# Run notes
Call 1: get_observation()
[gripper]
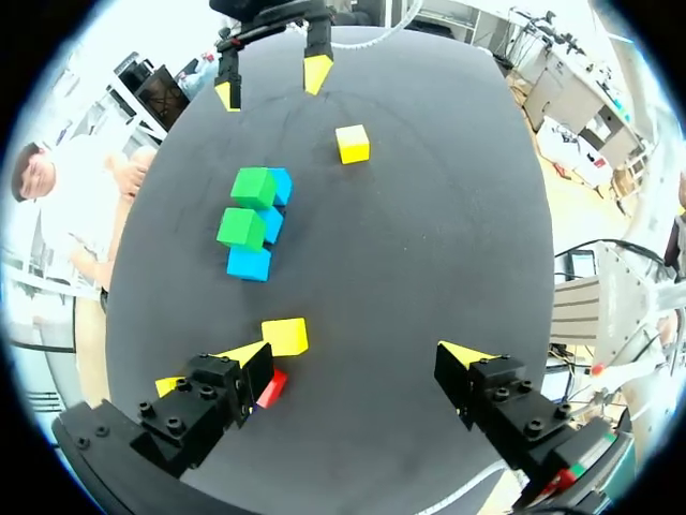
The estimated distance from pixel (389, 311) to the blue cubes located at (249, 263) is 13.4 centimetres.
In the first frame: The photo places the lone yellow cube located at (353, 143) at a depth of 21.1 centimetres.
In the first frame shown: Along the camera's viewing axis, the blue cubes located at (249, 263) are 18.7 centimetres out.
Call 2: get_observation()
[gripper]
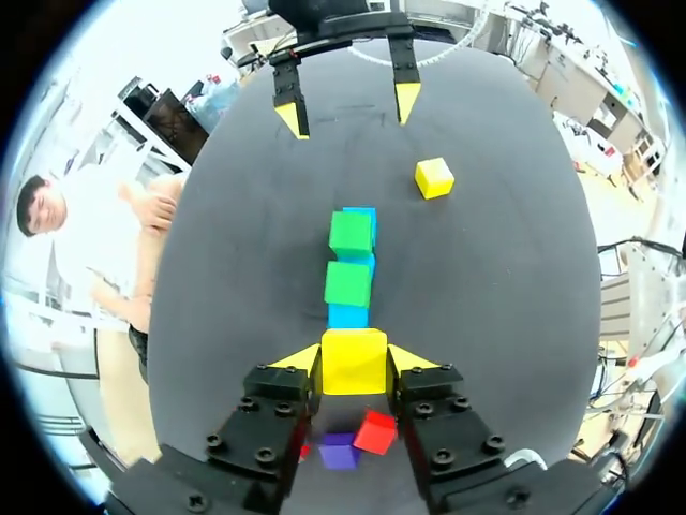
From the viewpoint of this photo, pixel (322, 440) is 18.1 centimetres away.
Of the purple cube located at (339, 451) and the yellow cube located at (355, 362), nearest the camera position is the yellow cube.
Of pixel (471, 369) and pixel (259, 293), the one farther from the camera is pixel (259, 293).
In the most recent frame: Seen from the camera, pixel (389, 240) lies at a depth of 22.7 centimetres.
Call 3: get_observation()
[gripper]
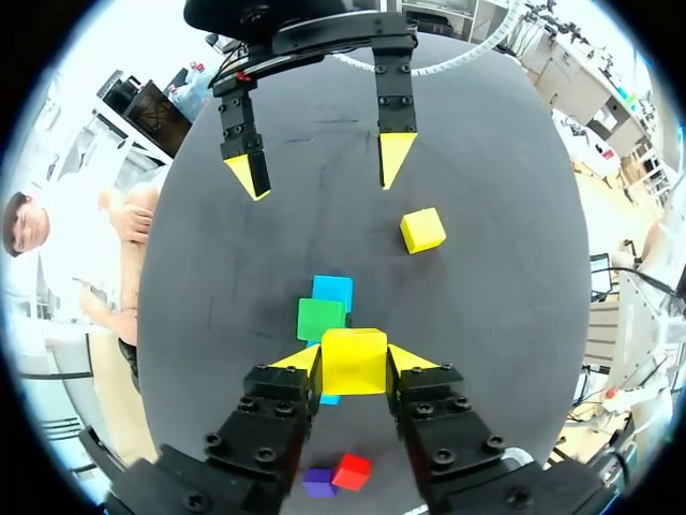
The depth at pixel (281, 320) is 21.3 centimetres.
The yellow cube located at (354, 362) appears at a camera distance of 9.7 centimetres.
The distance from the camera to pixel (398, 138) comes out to 10.9 centimetres.
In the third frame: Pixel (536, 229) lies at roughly 20.3 centimetres from the camera.
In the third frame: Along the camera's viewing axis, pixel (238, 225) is 23.7 centimetres out.
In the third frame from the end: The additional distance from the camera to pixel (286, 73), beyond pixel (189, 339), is 9.9 centimetres.
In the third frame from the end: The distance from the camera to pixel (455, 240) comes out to 21.3 centimetres.
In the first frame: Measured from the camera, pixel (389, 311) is 20.1 centimetres away.
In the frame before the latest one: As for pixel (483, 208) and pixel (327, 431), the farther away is pixel (483, 208).
